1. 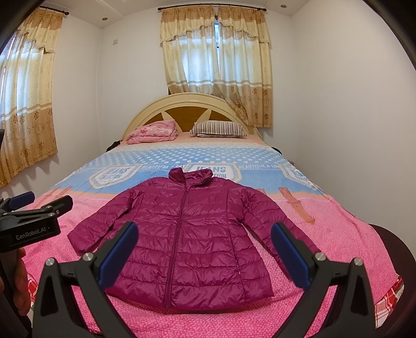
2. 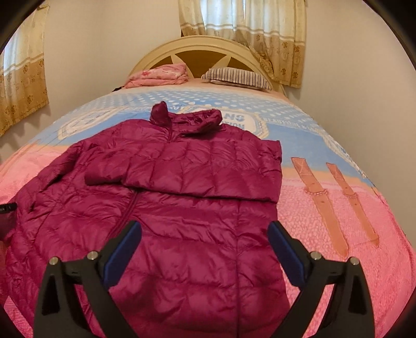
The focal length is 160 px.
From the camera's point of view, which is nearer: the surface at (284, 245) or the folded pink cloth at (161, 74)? the surface at (284, 245)
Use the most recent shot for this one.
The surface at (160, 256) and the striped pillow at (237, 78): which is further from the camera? the striped pillow at (237, 78)
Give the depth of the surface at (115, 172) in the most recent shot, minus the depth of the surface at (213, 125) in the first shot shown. -1.50 m
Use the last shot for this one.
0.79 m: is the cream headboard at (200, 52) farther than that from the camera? yes
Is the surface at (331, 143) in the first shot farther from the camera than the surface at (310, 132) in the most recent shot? yes
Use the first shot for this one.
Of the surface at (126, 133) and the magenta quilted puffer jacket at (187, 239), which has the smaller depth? the magenta quilted puffer jacket at (187, 239)
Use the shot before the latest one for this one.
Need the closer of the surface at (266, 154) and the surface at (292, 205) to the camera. the surface at (292, 205)
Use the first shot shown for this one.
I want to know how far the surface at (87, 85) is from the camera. 1.57 m
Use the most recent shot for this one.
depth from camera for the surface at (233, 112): 0.59 m
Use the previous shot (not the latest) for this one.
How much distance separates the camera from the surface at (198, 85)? 1.80 m
